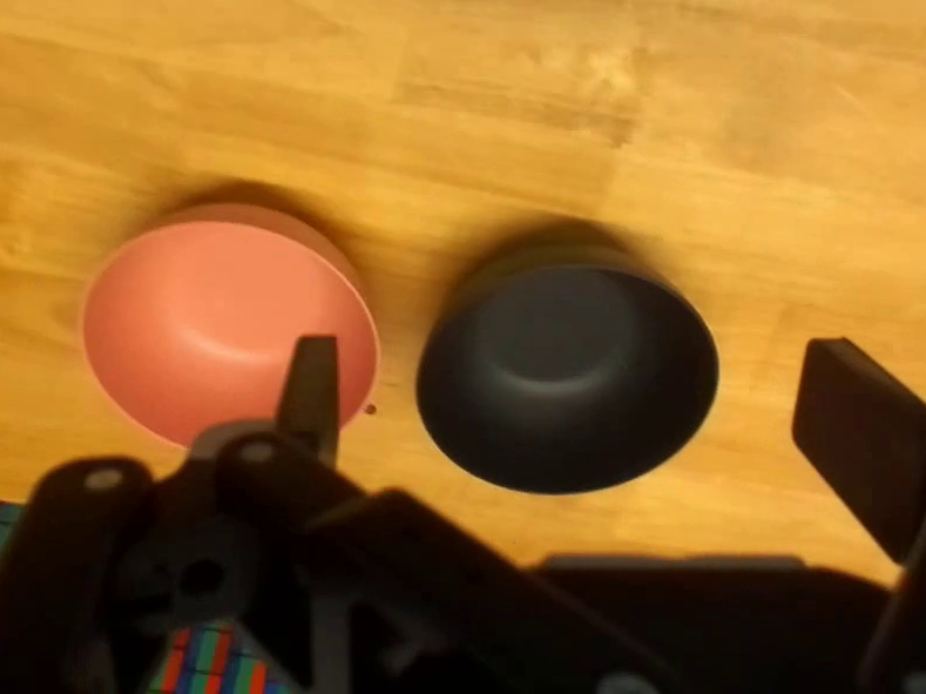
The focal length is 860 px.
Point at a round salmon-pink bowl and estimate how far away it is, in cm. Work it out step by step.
Pixel: (221, 311)
Edge pixels: (84, 339), (367, 306)
Size in pixels = √((367 - 84)² + (339 - 306)²) = 285 px
Actual size ≈ 16.7 cm
Depth = focal length · actual size / size in pixels = 860 · 16.7 / 285 = 50.4 cm
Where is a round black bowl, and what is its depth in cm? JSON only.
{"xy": [567, 382], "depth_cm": 56.8}
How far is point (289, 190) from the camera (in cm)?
50.6
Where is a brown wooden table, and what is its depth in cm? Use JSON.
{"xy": [121, 48], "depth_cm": 46.5}
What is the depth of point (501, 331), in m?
0.548
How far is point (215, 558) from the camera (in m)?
0.114
